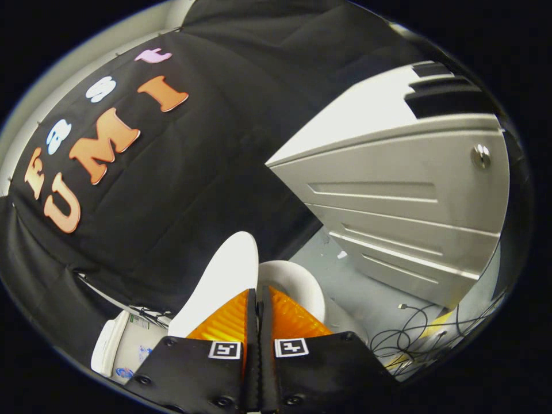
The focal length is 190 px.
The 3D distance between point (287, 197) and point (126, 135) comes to 109.5 centimetres.
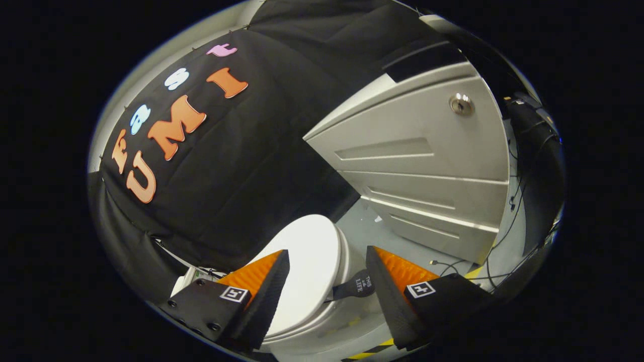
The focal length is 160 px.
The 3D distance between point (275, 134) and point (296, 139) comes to 12.3 centimetres.
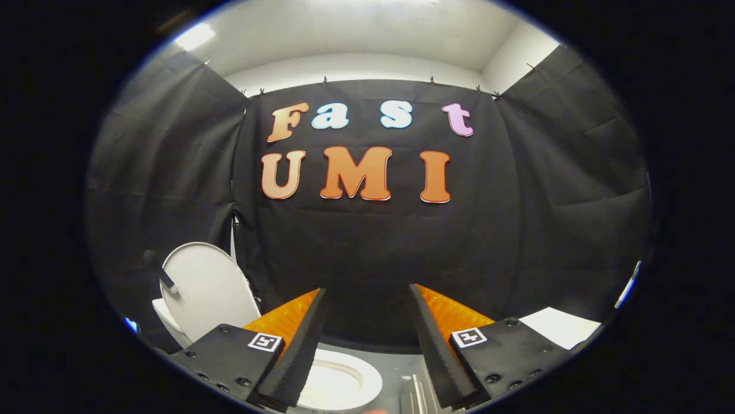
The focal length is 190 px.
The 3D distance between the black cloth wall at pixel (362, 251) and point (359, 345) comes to 84.9 centimetres.
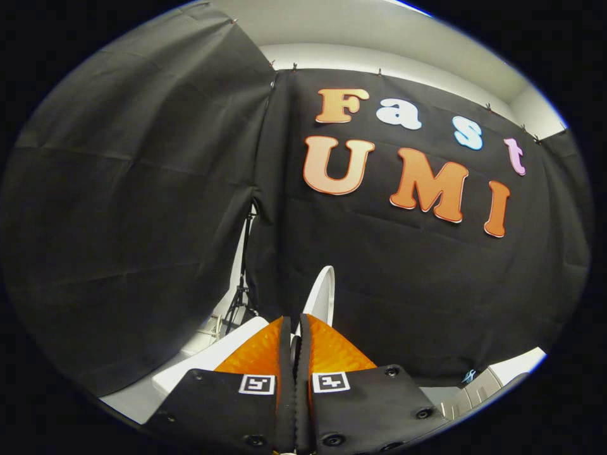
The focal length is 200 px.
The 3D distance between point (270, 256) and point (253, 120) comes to 102.6 centimetres.
